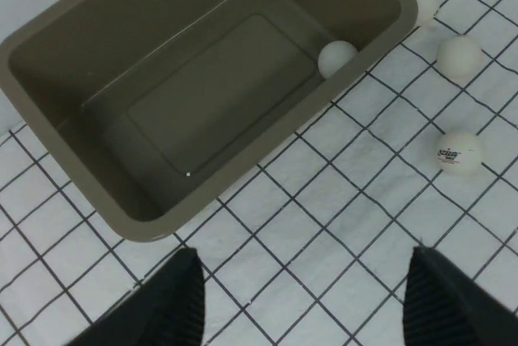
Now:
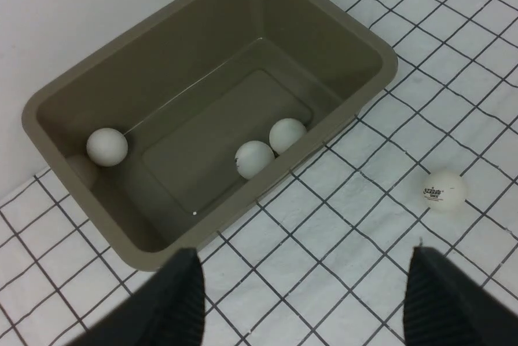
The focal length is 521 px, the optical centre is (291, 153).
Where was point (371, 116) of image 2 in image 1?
[380, 69]
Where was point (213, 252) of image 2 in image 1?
[209, 216]
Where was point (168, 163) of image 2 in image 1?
[157, 119]
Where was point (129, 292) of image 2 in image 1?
[119, 259]
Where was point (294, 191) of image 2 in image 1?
[296, 151]
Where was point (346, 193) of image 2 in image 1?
[354, 154]
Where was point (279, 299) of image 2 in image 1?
[281, 267]
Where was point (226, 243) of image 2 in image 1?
[223, 207]
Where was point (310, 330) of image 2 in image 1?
[314, 300]
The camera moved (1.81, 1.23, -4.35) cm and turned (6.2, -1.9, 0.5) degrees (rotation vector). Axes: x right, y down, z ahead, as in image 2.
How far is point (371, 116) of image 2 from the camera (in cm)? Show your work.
Same point in image 1: (380, 69)
Lens distortion: small
Corrected for the turn = (380, 69) rotated by (-6.2, 1.9, -0.5) degrees = (396, 125)
Disparity in x = 396 − 371 = 25 px
Pixels from centre = 396 − 291 = 105 px
Depth = (focal length × move right − pixels from centre × move ahead) ÷ disparity = (521 × 1.81 − 105 × (-4.35)) ÷ 25 = (943.01 − (-456.75)) ÷ 25 = 1399.76 ÷ 25 = 56.0 cm
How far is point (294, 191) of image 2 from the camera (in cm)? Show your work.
Same point in image 1: (296, 151)
Lens distortion: small
Corrected for the turn = (296, 151) rotated by (-6.2, 1.9, -0.5) degrees = (314, 207)
Disparity in x = 314 − 294 = 20 px
Pixels from centre = 314 − 291 = 23 px
Depth = (focal length × move right − pixels from centre × move ahead) ÷ disparity = (521 × 1.81 − 23 × (-4.35)) ÷ 20 = (943.01 − (-100.05)) ÷ 20 = 1043.06 ÷ 20 = 52.2 cm
